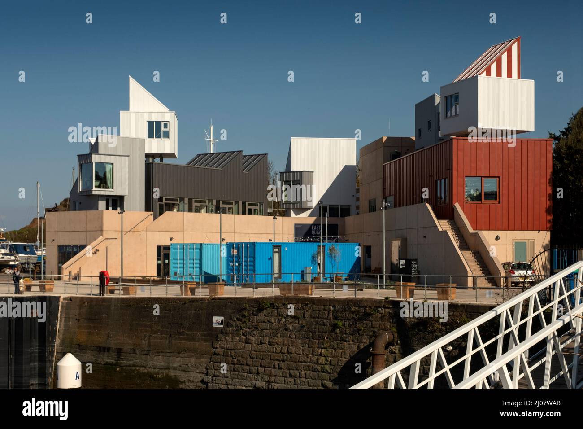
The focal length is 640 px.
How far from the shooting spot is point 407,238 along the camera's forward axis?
38.8 meters

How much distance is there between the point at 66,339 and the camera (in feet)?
101

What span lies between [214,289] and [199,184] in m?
24.5

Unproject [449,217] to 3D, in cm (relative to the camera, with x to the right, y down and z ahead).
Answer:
(879, 19, 3544)

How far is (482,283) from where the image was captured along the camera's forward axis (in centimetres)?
2880

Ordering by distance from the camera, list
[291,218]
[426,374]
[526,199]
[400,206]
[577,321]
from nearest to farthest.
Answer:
[577,321], [426,374], [526,199], [400,206], [291,218]

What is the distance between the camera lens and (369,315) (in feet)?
78.5

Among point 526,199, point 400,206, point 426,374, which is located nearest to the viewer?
point 426,374

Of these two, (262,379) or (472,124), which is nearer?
(262,379)

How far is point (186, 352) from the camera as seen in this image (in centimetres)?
2770

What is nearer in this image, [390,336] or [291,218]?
[390,336]

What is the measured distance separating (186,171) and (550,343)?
42.1 meters

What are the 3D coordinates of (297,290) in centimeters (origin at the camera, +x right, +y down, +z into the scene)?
(25, 311, 2627)

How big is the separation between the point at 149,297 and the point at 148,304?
306 millimetres

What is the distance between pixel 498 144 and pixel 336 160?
2853cm

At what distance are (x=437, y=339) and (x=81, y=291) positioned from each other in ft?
63.3

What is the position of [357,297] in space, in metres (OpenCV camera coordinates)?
(2.59, 3.24, 25.00)

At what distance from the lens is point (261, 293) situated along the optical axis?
91.6ft

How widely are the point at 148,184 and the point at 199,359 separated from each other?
2489cm

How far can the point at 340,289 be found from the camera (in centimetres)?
2822

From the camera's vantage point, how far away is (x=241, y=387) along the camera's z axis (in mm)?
25469

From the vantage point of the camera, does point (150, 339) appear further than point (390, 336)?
Yes

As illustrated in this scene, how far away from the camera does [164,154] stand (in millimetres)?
55094
